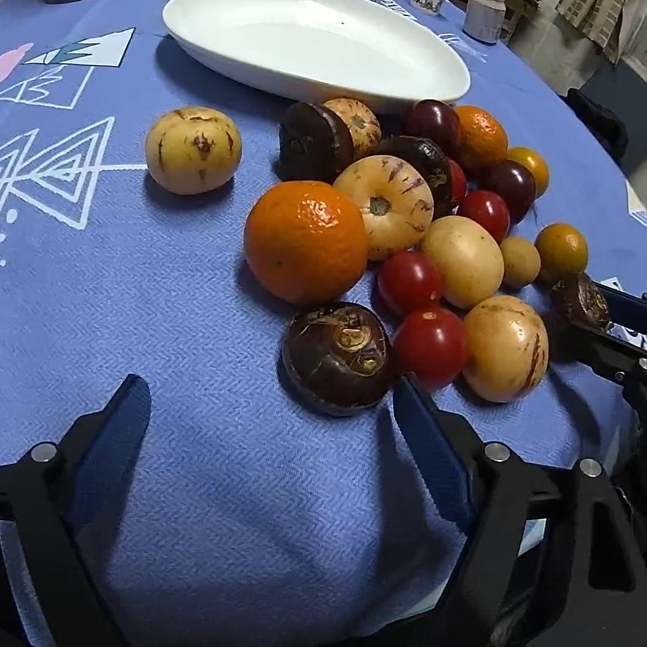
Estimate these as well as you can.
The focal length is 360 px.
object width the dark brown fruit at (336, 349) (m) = 0.037
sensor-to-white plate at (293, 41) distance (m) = 0.265
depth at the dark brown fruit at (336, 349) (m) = 0.114
